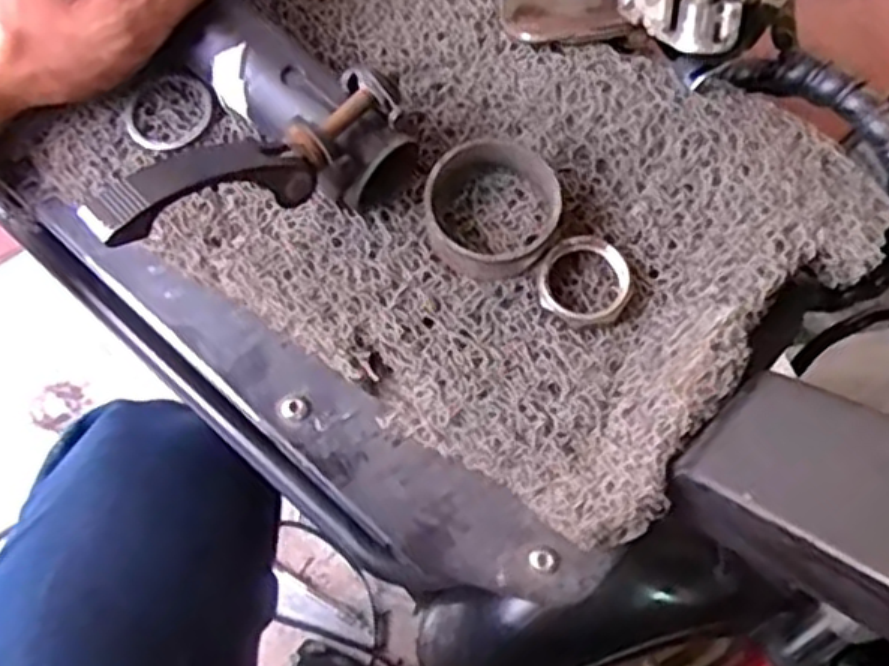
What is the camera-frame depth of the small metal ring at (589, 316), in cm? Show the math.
Edges: (536, 282), (633, 282)
Real size parallel to the image plane: about 3.6 cm
Size in the image = 633 - 536 = 97 px
Focal length: about 910 px
Distance = focal length * real size / size in the image = 910 * 3.6 / 97 = 33.8 cm
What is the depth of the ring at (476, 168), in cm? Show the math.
Edges: (493, 138), (493, 282)
Real size parallel to the image plane: about 5.5 cm
Size in the image = 282 - 138 = 144 px
Distance = focal length * real size / size in the image = 910 * 5.5 / 144 = 34.8 cm
